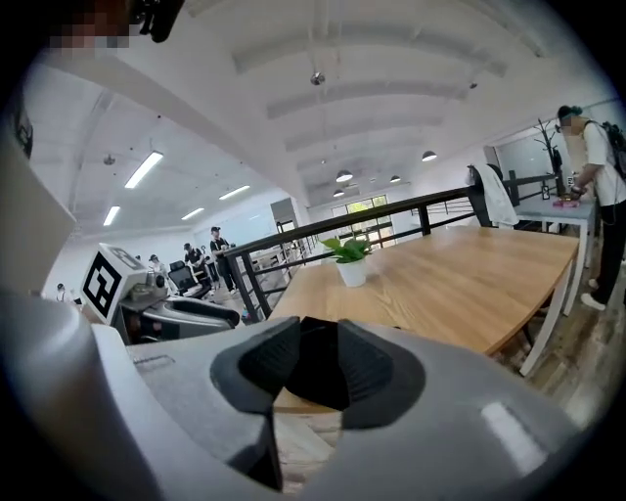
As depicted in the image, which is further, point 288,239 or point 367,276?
point 288,239

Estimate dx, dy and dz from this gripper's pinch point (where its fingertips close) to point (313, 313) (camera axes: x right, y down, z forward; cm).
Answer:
(0.0, 14.8, 30.9)

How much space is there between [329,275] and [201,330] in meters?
0.60

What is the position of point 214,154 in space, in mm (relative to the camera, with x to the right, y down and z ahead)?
(-2700, -2441, 3136)

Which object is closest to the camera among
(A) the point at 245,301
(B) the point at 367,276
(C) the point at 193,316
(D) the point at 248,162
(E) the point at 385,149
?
(C) the point at 193,316

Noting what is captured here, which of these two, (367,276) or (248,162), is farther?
(248,162)

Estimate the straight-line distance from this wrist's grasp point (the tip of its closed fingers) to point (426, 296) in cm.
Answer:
36.7

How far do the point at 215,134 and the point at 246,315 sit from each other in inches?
75.91

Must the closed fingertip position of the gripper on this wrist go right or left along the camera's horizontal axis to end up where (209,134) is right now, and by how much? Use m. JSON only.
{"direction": "left", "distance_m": 1.035}

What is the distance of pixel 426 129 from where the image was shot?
3.56 metres

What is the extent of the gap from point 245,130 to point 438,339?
256.4 cm

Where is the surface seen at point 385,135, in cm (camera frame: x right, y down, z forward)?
(229.9, -361.9, 395.3)

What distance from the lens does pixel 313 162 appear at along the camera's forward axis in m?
4.89

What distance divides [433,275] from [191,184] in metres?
6.01

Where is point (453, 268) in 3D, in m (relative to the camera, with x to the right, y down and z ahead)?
(0.452, 0.076, 0.381)

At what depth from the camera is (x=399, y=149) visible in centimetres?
472.2

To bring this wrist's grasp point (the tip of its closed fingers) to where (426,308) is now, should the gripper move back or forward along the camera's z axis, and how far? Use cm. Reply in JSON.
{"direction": "forward", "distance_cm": 17.1}

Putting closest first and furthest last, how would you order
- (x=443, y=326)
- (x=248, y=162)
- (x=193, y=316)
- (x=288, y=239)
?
(x=193, y=316), (x=443, y=326), (x=288, y=239), (x=248, y=162)

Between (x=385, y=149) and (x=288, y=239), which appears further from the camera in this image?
(x=385, y=149)

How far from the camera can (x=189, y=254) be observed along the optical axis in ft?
11.29

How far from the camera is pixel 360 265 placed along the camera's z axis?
483mm

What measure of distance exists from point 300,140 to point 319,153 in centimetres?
93.6

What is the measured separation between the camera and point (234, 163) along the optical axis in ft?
12.53

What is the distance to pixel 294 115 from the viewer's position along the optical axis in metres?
2.78

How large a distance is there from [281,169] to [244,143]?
181.9cm

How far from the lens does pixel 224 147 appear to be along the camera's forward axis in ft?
4.46

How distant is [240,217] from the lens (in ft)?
17.00
